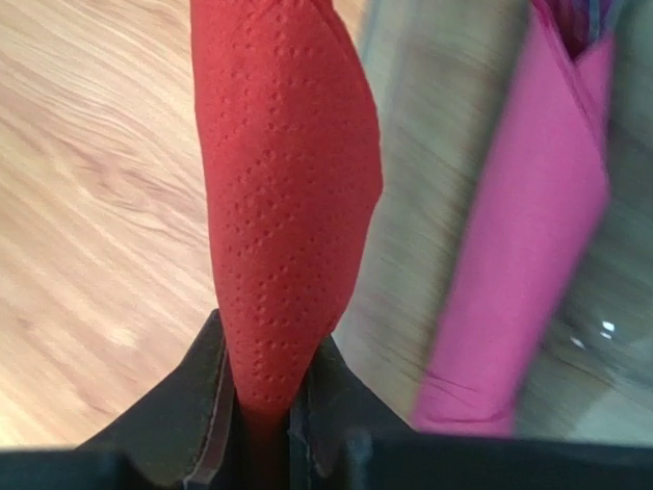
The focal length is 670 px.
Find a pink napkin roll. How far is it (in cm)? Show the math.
Position in the image: (526, 254)
Edge pixels: (492, 143), (606, 172)
Size in pixels = sqrt((606 - 492)**2 + (172 - 143)**2) = 118 px
Real size ~ 4.2 cm
Depth = focal length * real size / size in pixels = 670 * 4.2 / 118 = 23.8 cm
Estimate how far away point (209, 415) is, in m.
0.09
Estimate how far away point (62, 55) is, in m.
0.37
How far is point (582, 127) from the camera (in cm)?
24.6
